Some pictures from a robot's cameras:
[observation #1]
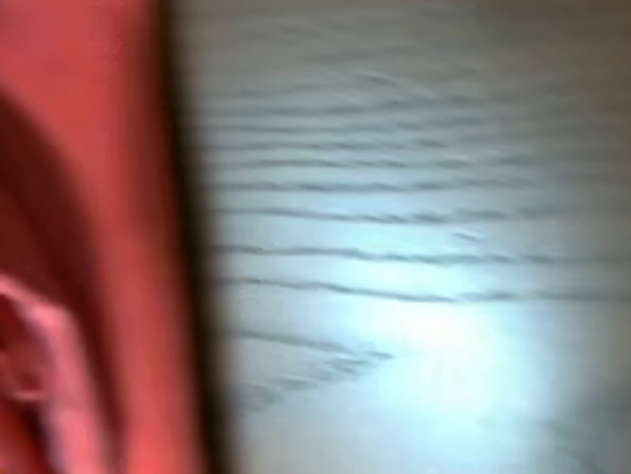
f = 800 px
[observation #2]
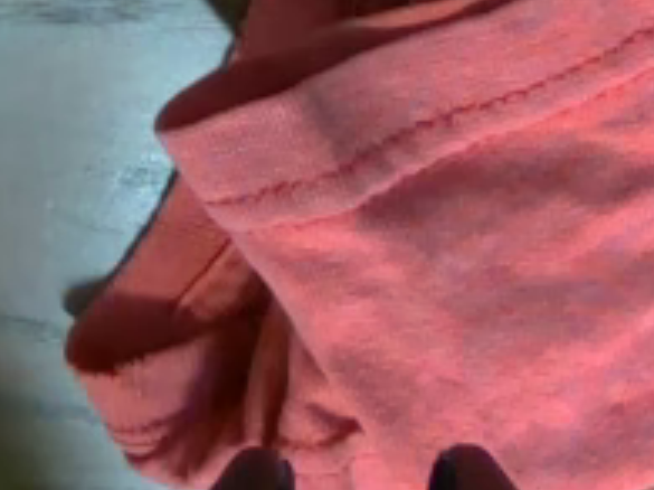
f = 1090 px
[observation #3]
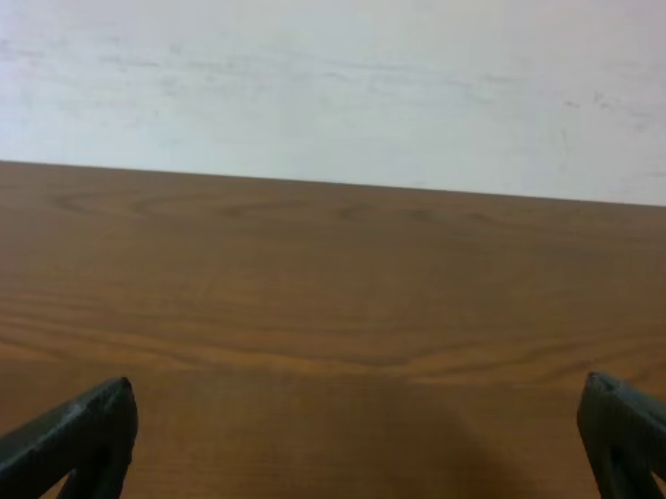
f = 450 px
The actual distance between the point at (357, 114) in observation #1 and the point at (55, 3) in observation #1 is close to 6.3 centimeters.
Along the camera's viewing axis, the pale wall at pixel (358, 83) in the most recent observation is 55.5 centimeters out.
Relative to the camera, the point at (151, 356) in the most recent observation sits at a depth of 33.1 centimeters.
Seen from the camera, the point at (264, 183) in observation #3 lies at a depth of 60.5 centimeters.
